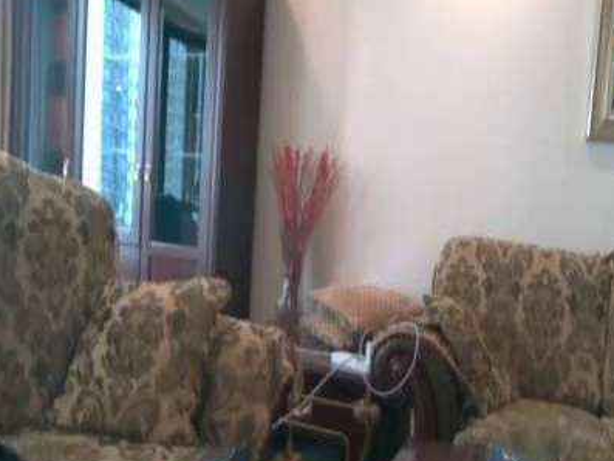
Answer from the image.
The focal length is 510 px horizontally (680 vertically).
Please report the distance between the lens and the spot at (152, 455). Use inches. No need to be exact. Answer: Somewhere near 47 inches.
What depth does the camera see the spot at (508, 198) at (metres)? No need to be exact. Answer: 2.55 metres from the camera.
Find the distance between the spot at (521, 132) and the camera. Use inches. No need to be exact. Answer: Close to 100 inches.
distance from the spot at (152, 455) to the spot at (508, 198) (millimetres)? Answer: approx 2017 millimetres
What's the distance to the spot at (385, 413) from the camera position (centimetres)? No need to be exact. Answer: Maybe 184 centimetres.
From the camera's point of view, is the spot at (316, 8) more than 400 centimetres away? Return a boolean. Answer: false
